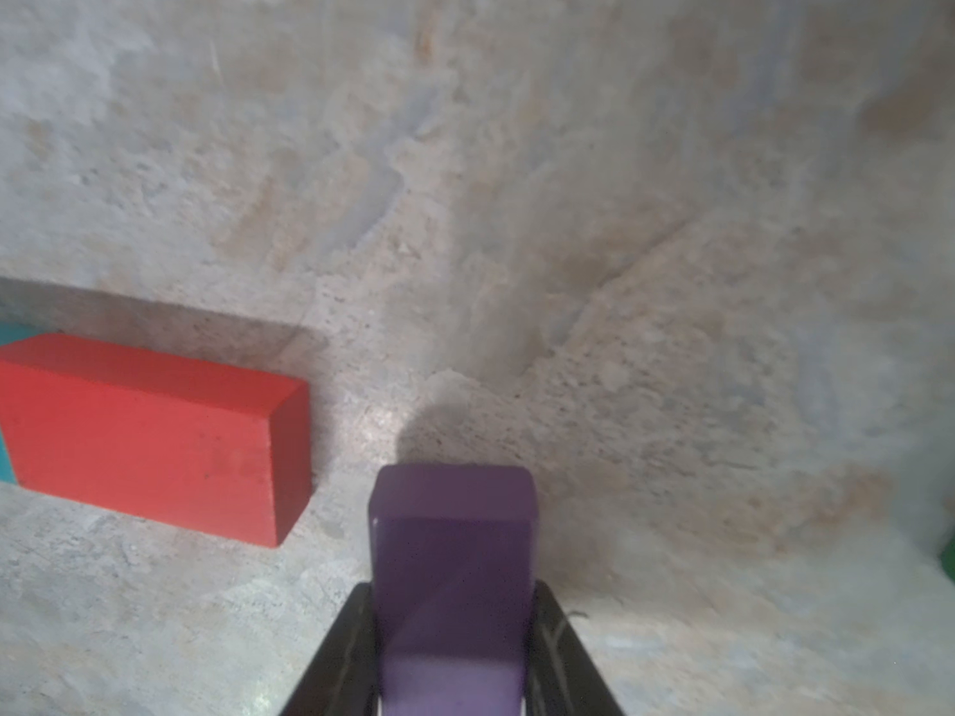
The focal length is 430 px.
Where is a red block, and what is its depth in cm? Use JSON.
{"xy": [168, 438], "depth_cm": 8.1}
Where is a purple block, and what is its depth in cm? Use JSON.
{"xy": [451, 516], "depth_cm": 7.6}
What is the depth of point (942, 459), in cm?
7.3
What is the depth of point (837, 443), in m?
0.075
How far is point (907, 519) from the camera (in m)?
0.077
